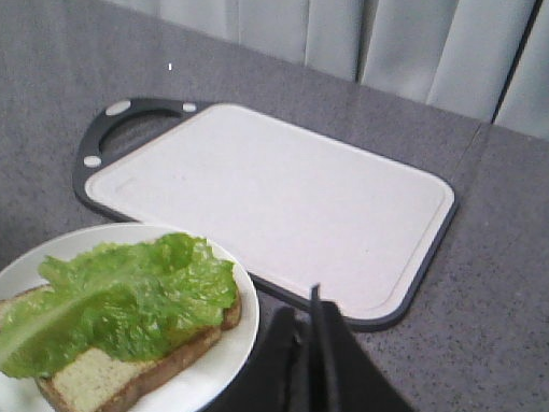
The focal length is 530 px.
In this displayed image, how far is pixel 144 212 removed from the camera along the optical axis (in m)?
0.472

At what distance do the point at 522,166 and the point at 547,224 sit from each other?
0.374ft

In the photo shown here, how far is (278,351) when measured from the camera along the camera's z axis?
92mm

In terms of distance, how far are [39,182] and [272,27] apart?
434mm

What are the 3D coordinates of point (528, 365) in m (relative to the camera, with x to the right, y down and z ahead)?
(0.182, 0.114, 0.378)

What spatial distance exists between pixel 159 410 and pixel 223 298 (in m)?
0.075

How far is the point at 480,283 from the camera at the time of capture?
1.456 feet

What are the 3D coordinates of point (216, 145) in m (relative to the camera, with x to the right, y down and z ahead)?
(-0.062, -0.065, 0.576)

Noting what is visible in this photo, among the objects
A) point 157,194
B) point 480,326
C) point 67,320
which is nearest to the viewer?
point 67,320

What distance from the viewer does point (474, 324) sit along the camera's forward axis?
1.329 feet

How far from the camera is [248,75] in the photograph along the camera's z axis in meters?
0.750

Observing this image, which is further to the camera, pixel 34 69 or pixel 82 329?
pixel 34 69

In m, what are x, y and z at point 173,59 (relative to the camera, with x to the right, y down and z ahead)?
(-0.144, -0.210, 0.769)

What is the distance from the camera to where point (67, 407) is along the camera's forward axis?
11.84 inches

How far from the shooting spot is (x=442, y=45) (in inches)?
27.54

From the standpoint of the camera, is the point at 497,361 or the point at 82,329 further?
the point at 497,361

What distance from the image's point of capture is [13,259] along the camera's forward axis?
422 mm

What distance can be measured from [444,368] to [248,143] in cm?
32.1

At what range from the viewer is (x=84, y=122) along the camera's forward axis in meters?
0.603

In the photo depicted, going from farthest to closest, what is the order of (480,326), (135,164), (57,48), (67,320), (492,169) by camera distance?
(57,48)
(492,169)
(135,164)
(480,326)
(67,320)

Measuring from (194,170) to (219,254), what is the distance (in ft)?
0.475

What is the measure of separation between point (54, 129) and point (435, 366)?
45.3 cm

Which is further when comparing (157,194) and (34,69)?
(34,69)
